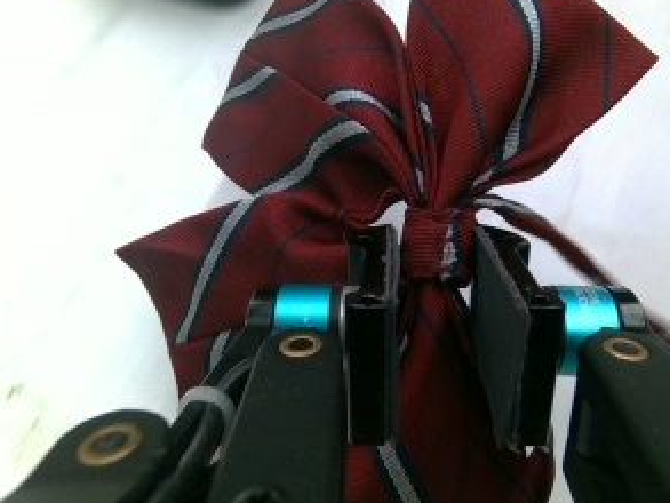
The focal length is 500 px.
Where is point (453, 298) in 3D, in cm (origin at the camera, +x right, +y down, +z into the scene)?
(2.5, 1.0, 10.4)

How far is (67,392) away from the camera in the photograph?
17.8 cm

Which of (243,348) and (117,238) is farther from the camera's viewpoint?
(117,238)

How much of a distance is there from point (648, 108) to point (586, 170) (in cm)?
4.4

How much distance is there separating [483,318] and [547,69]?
0.174 feet

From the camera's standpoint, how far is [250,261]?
0.116m

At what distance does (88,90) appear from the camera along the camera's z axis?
0.765 feet

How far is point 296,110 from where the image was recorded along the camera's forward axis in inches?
4.69

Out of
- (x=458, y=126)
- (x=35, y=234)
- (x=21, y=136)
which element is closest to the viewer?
(x=458, y=126)

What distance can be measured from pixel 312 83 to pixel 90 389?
0.427ft

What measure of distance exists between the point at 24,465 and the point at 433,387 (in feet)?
0.479

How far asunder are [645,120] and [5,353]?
0.261 m

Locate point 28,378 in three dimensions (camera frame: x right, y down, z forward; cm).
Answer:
(-10.5, 4.4, 18.2)

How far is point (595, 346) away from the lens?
0.221 ft

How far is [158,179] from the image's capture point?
20.9 cm

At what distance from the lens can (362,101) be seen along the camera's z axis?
0.111 metres

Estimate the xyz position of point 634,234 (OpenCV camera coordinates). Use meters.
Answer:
(0.112, -0.006, 0.175)

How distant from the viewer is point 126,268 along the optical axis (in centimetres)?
19.4

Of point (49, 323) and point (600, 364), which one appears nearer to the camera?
point (600, 364)

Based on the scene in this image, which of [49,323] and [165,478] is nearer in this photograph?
[165,478]

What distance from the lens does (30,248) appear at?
0.203 meters

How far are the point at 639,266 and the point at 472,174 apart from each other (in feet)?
0.350

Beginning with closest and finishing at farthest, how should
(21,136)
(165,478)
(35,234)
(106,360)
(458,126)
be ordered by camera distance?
1. (165,478)
2. (458,126)
3. (106,360)
4. (35,234)
5. (21,136)
